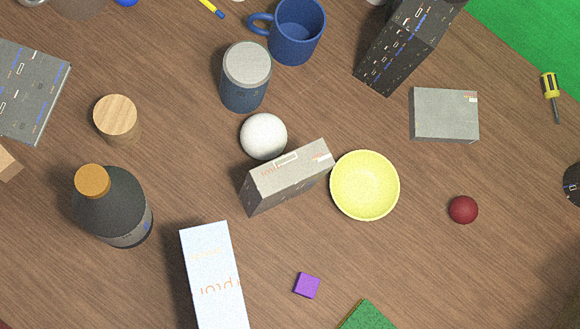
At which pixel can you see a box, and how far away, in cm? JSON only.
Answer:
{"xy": [404, 44], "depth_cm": 79.7}

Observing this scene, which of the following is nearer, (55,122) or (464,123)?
(55,122)

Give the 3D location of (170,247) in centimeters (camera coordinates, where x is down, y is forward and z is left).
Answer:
(11.4, 85.8, 16.4)

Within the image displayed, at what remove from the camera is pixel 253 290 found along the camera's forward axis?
0.863 meters

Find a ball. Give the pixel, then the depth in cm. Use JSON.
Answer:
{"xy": [463, 210], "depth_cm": 89.2}

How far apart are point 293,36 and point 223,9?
11.4cm

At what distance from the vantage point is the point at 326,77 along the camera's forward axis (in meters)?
0.947

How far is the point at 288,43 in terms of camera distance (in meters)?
0.868

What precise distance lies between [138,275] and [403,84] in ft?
1.586

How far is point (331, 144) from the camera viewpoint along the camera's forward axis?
0.926 metres

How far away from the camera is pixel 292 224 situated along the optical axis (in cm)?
89.1

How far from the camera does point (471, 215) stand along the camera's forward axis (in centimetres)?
89.3

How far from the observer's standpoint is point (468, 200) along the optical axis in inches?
35.34

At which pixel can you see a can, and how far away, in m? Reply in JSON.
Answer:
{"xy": [245, 76], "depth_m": 0.799}

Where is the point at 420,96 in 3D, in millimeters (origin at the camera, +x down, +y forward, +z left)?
(-101, 936, -197)

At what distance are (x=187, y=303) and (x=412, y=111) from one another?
1.414 feet

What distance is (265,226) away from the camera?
88.4 centimetres

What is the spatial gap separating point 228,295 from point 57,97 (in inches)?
16.00

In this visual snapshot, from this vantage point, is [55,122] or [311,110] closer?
[55,122]

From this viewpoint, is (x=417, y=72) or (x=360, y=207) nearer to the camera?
(x=360, y=207)
